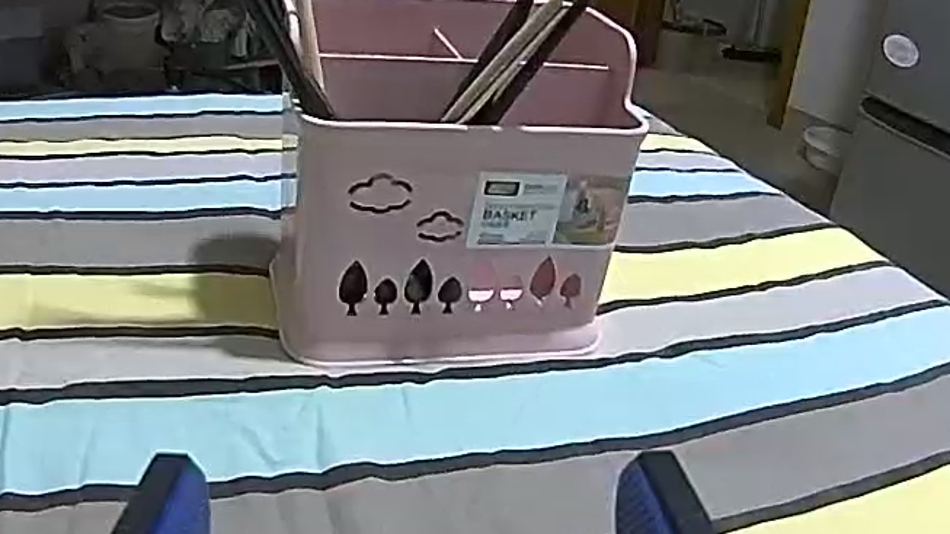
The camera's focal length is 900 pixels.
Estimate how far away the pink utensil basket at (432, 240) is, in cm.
37.6
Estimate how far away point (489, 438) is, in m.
0.34
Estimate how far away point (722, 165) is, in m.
0.64
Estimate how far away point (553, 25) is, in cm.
32.5
